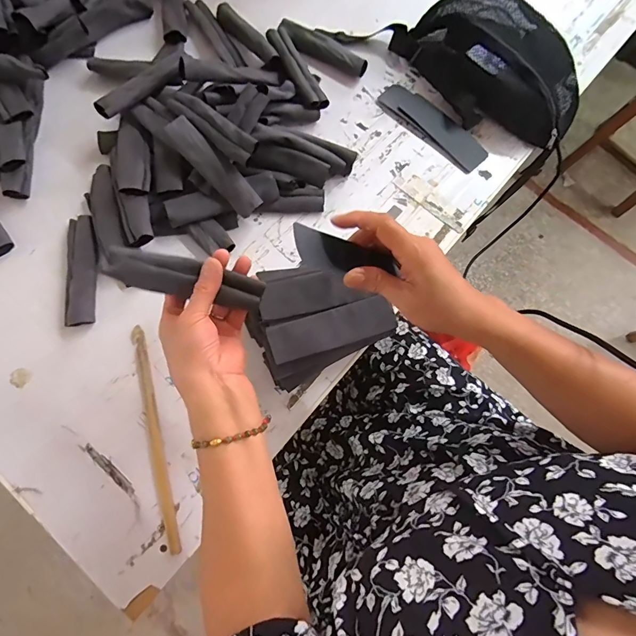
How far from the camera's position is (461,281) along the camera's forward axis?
13.42 inches

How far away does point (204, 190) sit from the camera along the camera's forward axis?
53.1 centimetres

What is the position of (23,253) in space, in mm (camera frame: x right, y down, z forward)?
(-395, -86, 528)

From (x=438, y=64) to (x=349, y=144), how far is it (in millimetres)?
186

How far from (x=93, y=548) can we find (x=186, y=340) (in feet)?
0.983

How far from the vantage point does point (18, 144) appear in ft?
1.766

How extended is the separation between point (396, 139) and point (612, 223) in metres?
1.321

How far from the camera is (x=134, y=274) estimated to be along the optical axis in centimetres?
35.8

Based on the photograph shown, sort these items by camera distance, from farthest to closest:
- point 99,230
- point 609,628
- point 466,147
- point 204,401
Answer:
1. point 466,147
2. point 99,230
3. point 204,401
4. point 609,628

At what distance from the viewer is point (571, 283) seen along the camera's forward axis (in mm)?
1413

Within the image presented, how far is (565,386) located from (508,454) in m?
0.089

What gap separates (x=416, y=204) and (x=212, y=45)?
405 mm

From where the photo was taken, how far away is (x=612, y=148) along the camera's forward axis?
1.349 metres

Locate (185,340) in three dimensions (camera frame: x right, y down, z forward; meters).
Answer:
(-0.113, 0.019, 0.334)

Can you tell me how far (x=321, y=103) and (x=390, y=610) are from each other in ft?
1.965

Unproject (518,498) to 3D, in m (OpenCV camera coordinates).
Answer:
(0.139, 0.125, 0.274)

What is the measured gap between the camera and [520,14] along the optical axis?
0.581 m

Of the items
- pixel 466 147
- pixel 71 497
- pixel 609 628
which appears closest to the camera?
pixel 609 628

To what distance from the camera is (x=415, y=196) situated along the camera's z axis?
22.68 inches

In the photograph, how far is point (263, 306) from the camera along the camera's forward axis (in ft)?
1.547

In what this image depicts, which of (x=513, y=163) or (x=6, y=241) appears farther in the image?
(x=513, y=163)

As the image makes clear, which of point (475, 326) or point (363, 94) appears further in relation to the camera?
point (363, 94)

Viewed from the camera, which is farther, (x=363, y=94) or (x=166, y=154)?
(x=363, y=94)
